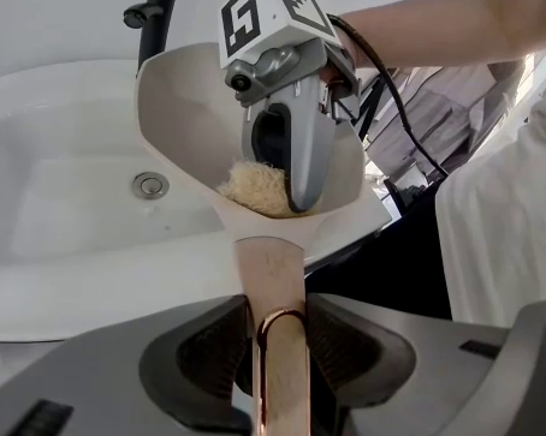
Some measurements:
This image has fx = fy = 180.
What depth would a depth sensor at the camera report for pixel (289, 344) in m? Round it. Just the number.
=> 0.11
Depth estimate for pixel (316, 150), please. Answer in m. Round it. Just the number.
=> 0.12
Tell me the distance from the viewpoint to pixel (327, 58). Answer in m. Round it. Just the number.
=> 0.10
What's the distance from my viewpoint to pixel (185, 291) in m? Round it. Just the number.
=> 0.22
